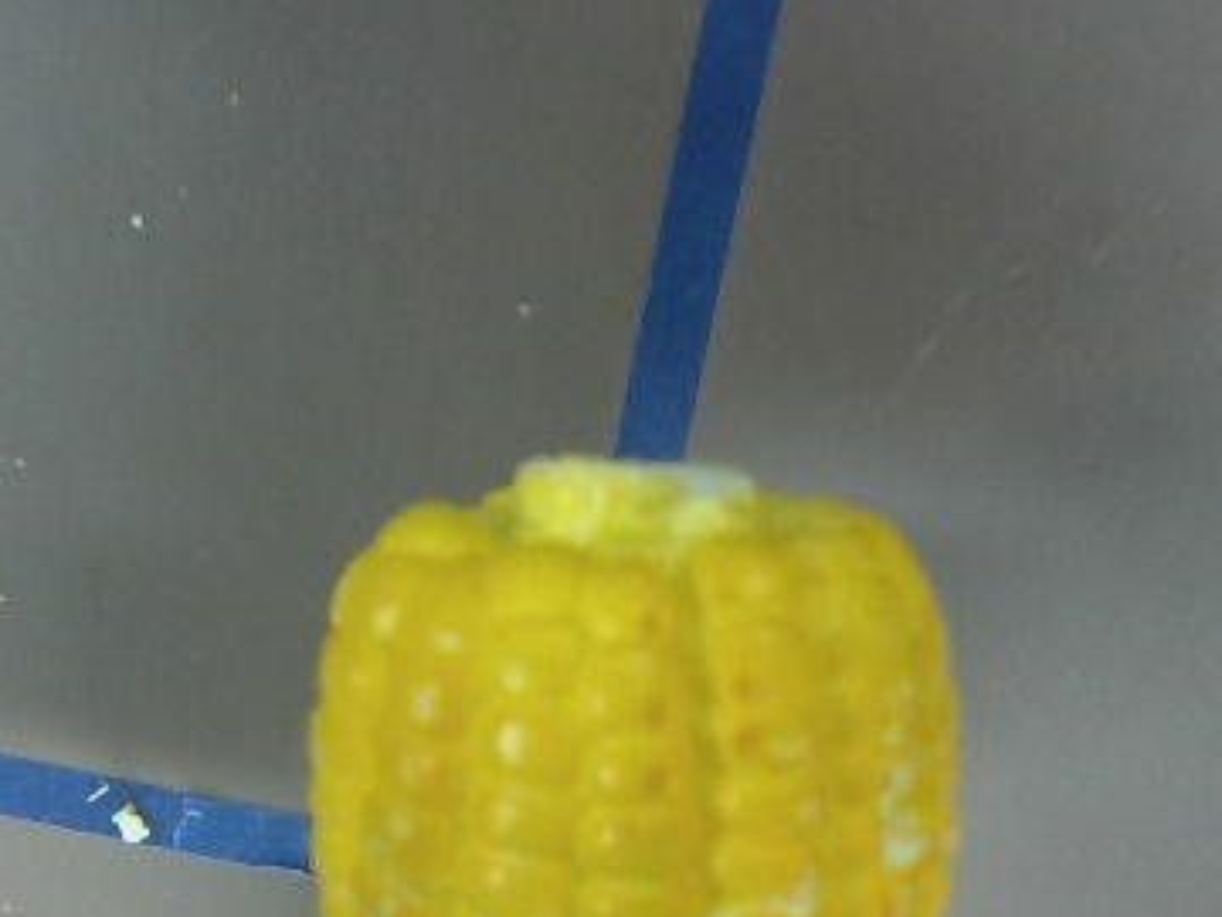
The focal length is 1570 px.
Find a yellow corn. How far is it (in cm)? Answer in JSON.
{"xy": [639, 725], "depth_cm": 10.8}
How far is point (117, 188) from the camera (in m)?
0.224
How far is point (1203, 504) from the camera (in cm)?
22.0
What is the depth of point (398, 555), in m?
0.121
